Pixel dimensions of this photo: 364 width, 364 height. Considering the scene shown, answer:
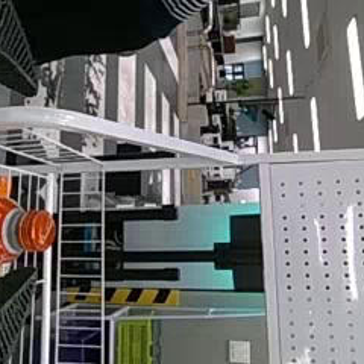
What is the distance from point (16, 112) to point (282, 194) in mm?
358

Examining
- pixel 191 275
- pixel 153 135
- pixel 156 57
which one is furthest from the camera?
pixel 156 57

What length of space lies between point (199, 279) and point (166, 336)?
1.379 feet

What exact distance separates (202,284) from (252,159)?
1720 mm

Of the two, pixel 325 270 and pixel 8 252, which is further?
pixel 325 270

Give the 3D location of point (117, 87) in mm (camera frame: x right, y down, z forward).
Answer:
(-667, -977, 3356)

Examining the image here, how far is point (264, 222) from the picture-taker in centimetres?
47.4

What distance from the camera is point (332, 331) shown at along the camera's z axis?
443 millimetres

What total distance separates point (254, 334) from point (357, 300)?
1.718m

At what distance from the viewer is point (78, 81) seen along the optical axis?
255.1 cm

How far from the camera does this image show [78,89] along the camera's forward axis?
2546mm

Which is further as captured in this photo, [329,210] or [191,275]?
[191,275]

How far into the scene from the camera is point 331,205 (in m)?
0.462

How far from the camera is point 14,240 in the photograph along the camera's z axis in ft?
0.944

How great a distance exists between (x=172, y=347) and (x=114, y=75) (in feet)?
8.286

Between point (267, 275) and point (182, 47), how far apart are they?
6792 mm

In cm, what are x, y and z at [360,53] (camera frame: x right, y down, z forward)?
(211.3, -152.5, 394.6)

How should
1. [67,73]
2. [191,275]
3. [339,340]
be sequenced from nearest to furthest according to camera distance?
1. [339,340]
2. [191,275]
3. [67,73]

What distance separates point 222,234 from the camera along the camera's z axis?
2.103 metres

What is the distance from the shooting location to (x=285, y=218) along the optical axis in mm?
470

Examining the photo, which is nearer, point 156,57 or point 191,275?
point 191,275

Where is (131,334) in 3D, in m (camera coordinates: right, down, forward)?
(-0.279, 0.832, 1.779)

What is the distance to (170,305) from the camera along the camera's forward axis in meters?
2.027
